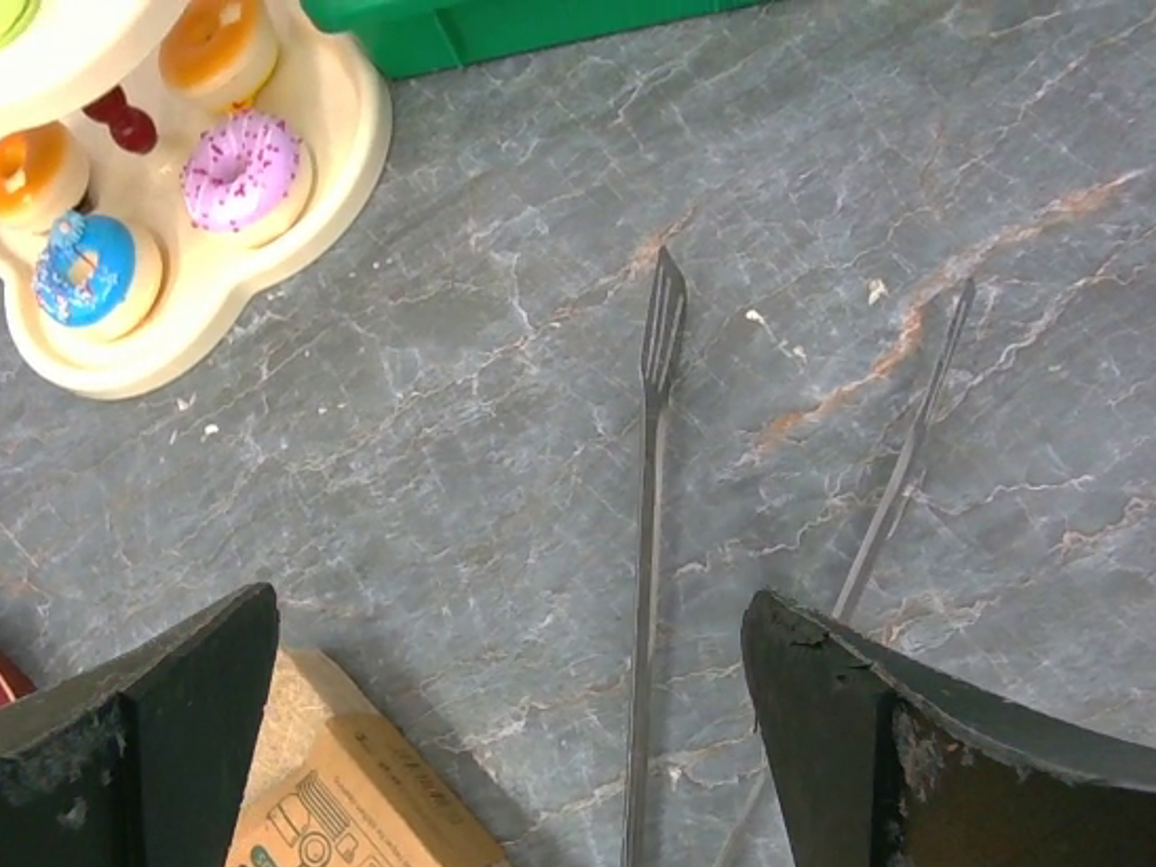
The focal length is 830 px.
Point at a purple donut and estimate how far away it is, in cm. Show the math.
Pixel: (241, 169)
Edge pixels: (188, 210), (293, 132)
Size in the image = sqrt((293 - 188)^2 + (210 - 132)^2) = 131 px
Physical size ≈ 6.6 cm
Distance from the camera = focal length * physical size / size in the image = 830 * 6.6 / 131 = 41.8 cm
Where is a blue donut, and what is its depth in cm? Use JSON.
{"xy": [91, 266], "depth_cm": 42.4}
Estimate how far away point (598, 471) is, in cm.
34.9
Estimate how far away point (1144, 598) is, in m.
0.277
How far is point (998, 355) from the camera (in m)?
0.309
